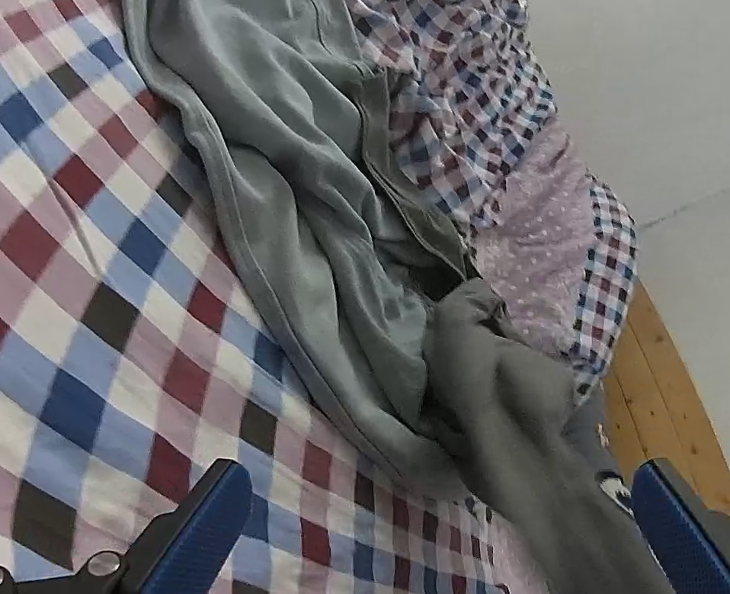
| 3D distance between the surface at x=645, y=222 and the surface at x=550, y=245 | 93.1 centimeters |
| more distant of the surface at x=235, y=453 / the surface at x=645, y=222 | The surface at x=645, y=222 |
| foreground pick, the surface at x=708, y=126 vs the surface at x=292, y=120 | The surface at x=292, y=120 |
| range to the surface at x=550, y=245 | 78.9 centimeters |
